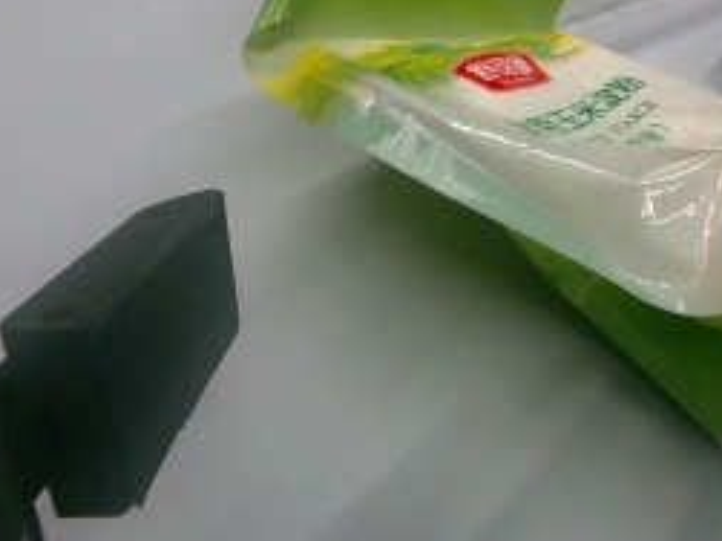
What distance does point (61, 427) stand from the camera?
2.83 inches

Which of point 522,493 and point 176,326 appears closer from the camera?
point 176,326

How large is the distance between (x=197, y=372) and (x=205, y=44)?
0.188 meters

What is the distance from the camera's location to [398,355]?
0.160 m

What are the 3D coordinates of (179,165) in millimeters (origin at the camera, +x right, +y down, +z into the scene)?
(-56, -33, 203)

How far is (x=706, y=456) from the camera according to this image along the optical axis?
0.470 feet

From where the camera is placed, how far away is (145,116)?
0.217m

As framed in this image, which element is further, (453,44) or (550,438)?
(453,44)

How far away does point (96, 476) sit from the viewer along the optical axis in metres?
0.074

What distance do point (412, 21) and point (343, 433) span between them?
0.115 meters

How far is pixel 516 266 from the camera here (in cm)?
18.1

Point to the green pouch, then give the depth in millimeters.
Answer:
(585, 168), 121 millimeters

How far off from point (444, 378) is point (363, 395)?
2.1 cm

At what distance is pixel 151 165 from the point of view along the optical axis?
0.202 m

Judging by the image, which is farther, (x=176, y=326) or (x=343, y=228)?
(x=343, y=228)

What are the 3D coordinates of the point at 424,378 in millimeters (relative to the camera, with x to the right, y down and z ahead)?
(16, 27, 156)

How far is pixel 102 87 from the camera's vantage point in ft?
0.741

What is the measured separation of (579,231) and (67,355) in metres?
0.084
